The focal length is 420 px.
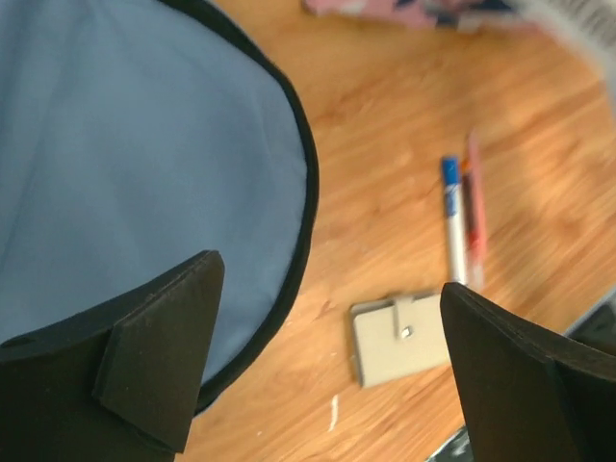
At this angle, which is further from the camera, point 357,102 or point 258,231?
point 357,102

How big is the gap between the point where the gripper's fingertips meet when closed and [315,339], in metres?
0.255

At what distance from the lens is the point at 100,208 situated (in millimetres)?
273

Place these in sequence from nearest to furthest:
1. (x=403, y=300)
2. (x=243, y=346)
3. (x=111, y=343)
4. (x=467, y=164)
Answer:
(x=111, y=343) → (x=243, y=346) → (x=403, y=300) → (x=467, y=164)

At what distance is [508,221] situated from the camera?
481mm

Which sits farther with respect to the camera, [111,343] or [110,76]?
[110,76]

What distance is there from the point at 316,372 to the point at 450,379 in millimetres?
162

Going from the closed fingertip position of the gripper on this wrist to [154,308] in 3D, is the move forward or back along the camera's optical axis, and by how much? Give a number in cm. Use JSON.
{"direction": "back", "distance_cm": 5.1}

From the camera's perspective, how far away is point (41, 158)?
0.262m

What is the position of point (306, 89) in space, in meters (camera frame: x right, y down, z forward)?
(-0.001, -0.133, 0.394)

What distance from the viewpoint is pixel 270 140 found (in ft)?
0.927

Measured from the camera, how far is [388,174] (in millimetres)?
423

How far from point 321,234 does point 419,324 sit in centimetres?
13.4

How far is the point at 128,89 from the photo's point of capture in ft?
0.885

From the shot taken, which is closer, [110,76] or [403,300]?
[110,76]

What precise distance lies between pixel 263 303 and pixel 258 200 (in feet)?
0.220

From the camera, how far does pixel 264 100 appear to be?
0.285 meters

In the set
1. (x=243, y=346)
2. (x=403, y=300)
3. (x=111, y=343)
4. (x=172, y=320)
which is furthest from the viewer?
(x=403, y=300)

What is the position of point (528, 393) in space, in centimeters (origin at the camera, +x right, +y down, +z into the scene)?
(4.4, 3.2, 8.0)

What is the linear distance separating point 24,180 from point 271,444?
0.940ft

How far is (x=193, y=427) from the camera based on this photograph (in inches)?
13.76

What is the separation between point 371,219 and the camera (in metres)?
0.415

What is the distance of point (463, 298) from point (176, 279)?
0.083 m

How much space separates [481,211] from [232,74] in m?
0.312

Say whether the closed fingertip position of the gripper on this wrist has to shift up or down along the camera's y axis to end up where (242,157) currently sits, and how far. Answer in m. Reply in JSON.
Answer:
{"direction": "up", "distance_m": 0.069}

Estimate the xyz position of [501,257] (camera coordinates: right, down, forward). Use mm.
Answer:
(228, 31, 476)

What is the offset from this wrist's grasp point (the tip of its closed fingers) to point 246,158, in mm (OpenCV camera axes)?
(-47, -68, 129)
